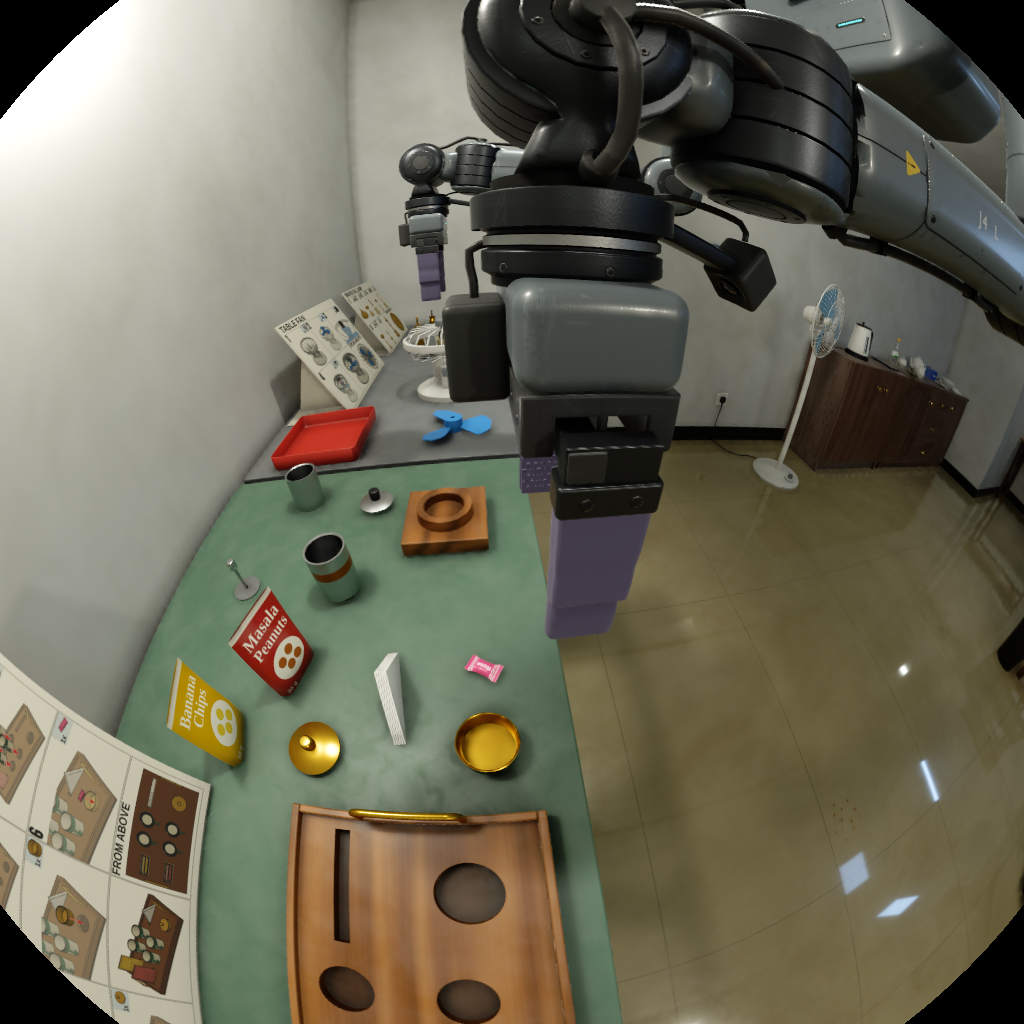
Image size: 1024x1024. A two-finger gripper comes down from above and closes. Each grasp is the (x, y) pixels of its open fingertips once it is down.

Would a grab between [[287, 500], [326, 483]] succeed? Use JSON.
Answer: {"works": true}

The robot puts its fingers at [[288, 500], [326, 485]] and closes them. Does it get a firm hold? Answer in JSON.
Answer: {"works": true}

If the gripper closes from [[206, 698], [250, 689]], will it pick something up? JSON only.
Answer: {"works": false, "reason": "misses"}

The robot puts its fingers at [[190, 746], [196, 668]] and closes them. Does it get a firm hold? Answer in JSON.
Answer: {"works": true}

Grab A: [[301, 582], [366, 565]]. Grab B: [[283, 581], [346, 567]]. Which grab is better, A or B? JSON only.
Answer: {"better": "A", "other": "finger_hits_object"}

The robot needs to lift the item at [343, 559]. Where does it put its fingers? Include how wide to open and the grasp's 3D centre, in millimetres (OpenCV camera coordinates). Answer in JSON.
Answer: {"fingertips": [[312, 586], [358, 561]], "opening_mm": 67, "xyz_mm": [-217, 76, 440]}

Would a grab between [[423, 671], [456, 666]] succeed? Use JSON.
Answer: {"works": false, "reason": "misses"}

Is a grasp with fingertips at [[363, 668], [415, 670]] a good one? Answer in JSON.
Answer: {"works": true}

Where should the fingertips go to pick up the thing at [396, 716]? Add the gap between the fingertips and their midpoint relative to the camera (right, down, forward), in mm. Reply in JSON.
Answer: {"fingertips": [[373, 688], [406, 684]], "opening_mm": 34, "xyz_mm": [-121, 173, 346]}

